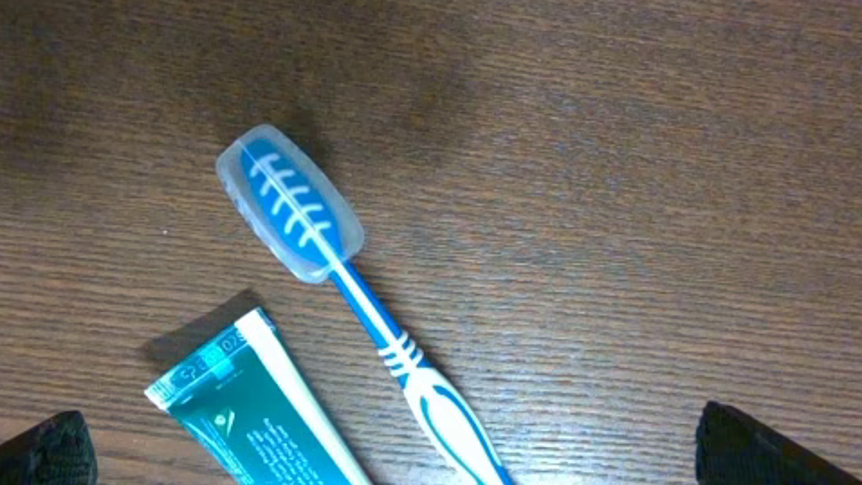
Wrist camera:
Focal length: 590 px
Along the approach direction, how far must the gripper still advance to reach the teal toothpaste tube seen at (237, 395)?
=> 4.3 cm
Along the approach direction, how far must the gripper still advance to reach the blue-and-white toothbrush seen at (296, 211)?
=> 4.7 cm
I need to point straight at the blue-and-white toothbrush seen at (296, 211). How much left/right, how much up/down?
=> 1.7 cm to the left / 2.2 cm up
left or right to line up w/ the teal toothpaste tube seen at (237, 395)?
=> Left
